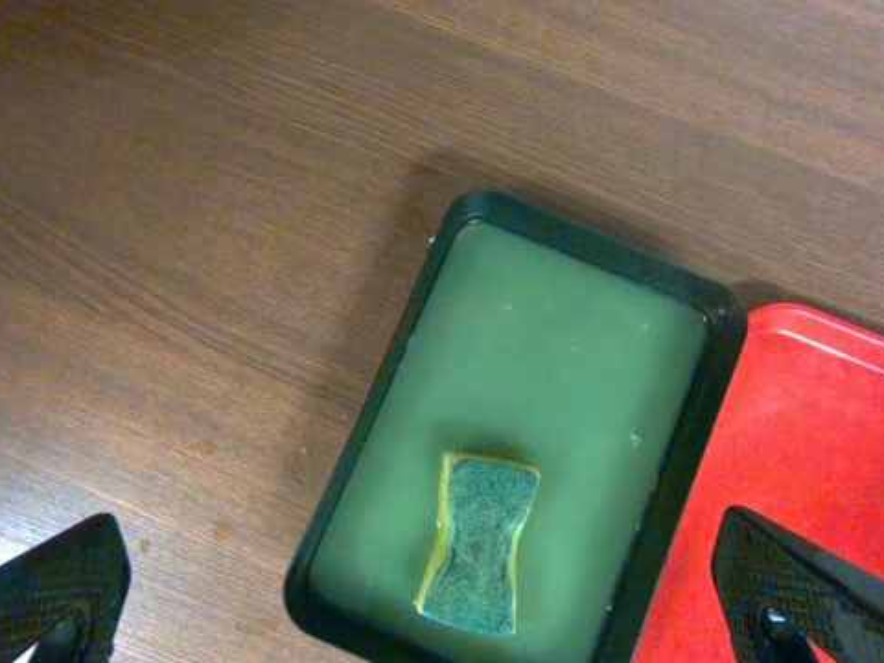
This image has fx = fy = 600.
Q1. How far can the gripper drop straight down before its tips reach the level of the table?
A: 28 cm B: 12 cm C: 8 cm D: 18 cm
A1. A

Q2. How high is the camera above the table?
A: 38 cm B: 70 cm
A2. A

